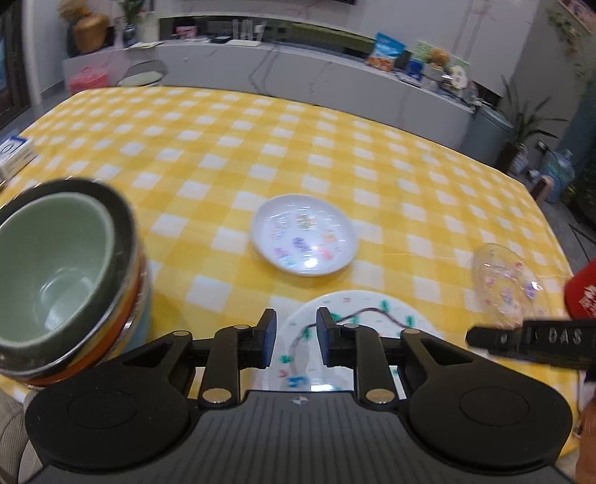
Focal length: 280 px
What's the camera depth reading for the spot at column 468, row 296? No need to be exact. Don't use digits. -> Two hundred forty-eight millimetres
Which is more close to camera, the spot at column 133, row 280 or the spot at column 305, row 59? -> The spot at column 133, row 280
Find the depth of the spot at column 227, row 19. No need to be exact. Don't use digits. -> One thousand three hundred twenty-eight millimetres
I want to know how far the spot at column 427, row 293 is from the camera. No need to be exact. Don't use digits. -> Two hundred forty-one millimetres
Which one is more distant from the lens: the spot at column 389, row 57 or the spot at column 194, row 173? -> The spot at column 389, row 57
